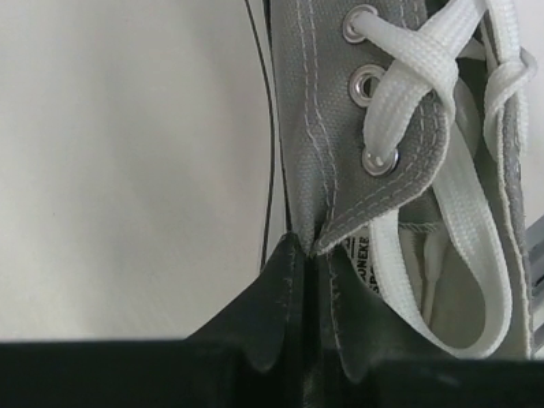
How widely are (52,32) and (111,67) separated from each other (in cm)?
3.2

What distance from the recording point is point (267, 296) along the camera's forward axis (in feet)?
0.327

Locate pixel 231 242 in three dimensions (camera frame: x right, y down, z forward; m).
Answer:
(-0.020, 0.019, 0.272)

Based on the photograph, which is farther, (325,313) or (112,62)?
(112,62)

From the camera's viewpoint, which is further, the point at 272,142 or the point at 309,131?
the point at 272,142

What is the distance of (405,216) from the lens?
0.131 metres

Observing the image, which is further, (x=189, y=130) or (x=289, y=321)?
(x=189, y=130)

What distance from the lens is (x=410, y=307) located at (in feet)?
0.406

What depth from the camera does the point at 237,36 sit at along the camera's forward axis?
288mm

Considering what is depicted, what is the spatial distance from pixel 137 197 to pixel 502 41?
193mm

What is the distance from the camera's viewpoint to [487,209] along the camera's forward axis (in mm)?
122

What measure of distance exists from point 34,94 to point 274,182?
123mm

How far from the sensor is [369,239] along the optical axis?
123 millimetres

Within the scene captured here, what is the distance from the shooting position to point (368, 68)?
0.375 ft

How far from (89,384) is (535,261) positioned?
1.117ft

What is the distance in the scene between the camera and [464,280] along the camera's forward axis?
0.130 m

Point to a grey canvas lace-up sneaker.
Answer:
[412, 56]

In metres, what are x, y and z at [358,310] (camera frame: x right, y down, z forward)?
(0.015, 0.018, 0.092)
